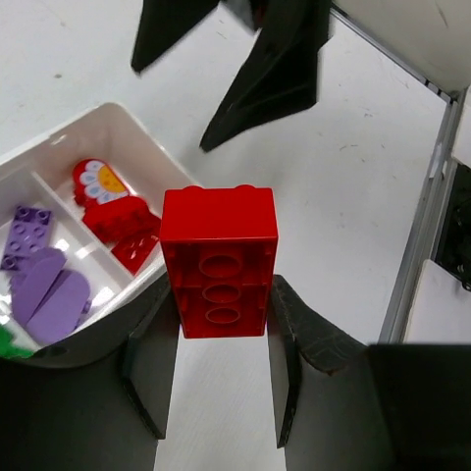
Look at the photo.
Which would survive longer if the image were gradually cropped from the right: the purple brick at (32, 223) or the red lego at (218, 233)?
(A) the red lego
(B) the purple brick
B

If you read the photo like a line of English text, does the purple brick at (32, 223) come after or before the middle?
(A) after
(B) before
B

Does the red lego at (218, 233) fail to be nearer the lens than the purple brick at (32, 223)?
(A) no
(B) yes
A

